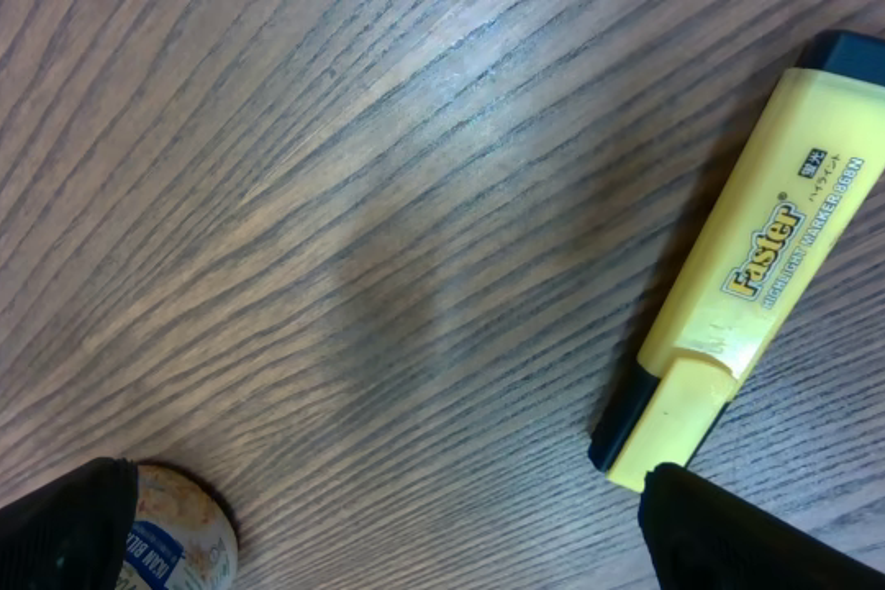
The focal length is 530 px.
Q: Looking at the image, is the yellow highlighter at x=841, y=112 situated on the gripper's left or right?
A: right
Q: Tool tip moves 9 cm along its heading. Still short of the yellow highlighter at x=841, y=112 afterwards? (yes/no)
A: no
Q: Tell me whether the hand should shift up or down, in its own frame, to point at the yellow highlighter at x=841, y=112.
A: up
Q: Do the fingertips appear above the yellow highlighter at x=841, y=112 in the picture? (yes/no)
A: no
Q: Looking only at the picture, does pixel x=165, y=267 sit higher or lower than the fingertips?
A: higher
